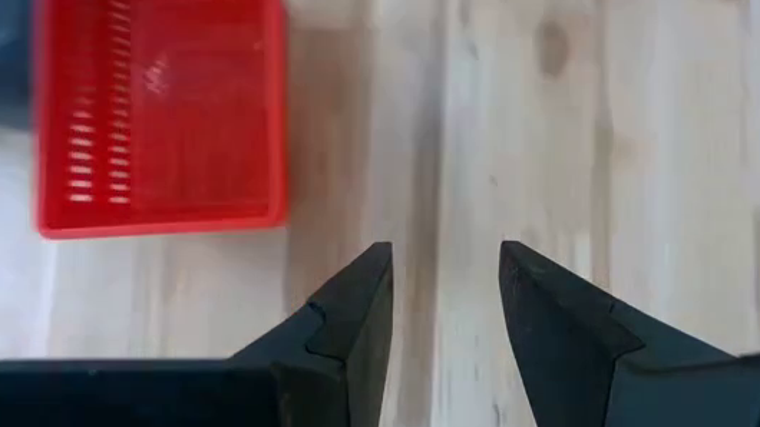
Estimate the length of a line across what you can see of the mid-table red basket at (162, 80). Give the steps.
Physical span ~ 11.2 cm
Edge pixels: (36, 81), (285, 78)
Apparent span = sqrt((285 - 36)**2 + (81 - 78)**2) = 249 px
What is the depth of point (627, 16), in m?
0.275
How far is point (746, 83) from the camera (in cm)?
27.0
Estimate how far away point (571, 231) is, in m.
0.263
